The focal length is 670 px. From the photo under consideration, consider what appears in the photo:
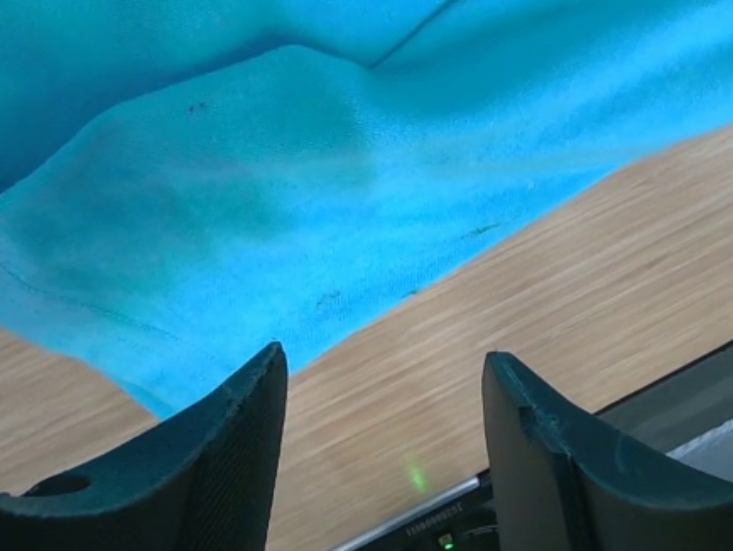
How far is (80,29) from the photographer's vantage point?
12.8 centimetres

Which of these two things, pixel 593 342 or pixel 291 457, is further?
pixel 593 342

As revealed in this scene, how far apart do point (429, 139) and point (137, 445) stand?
102 mm

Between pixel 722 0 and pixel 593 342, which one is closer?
pixel 722 0

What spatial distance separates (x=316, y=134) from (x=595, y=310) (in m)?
0.17

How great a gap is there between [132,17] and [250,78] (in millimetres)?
25

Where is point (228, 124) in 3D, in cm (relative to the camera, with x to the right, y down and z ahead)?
(-2.9, -3.2, 14.2)

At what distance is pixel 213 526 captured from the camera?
87 mm

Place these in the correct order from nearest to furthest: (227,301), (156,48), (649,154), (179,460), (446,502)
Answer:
1. (179,460)
2. (156,48)
3. (227,301)
4. (649,154)
5. (446,502)

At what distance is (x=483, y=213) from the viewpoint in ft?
0.65

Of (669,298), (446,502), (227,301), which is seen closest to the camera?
(227,301)

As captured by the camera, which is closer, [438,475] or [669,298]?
[669,298]

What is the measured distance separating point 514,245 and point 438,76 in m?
0.08

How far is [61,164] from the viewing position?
5.16 inches

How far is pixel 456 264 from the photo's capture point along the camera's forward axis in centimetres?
20.9

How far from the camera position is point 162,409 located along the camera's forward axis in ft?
0.66

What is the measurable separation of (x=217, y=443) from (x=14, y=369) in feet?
0.39

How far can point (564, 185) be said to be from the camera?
20.1 centimetres

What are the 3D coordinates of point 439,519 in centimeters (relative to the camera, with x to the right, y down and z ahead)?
(4.0, 13.3, 35.9)

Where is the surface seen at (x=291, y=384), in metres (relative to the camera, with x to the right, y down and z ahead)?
(-0.026, 0.038, 0.233)

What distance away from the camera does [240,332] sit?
0.19 meters

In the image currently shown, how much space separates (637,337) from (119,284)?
24.0cm

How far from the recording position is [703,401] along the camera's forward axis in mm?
392
